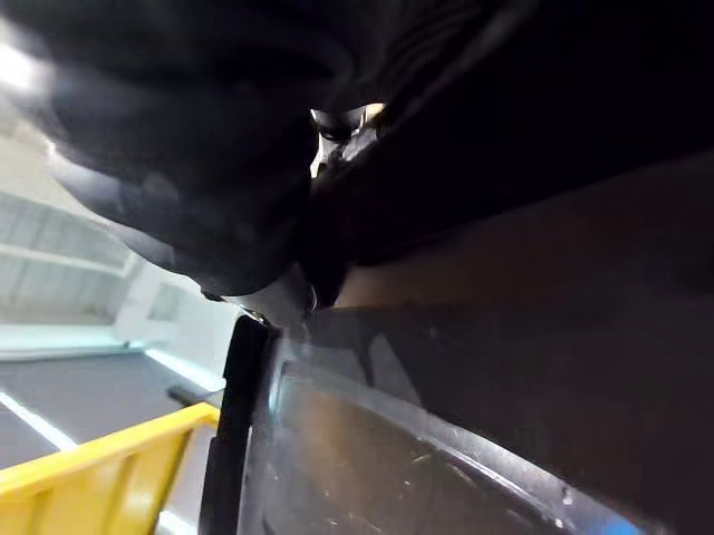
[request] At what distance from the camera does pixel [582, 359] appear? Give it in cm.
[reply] 6.1 centimeters.
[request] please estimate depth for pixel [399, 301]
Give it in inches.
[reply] 3.7 inches.
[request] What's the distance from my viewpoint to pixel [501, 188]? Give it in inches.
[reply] 2.7 inches.
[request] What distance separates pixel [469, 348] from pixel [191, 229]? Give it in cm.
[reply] 6.2 centimeters.
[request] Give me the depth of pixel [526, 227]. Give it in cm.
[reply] 6.4 centimeters.
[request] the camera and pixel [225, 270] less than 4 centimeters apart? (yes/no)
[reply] No.
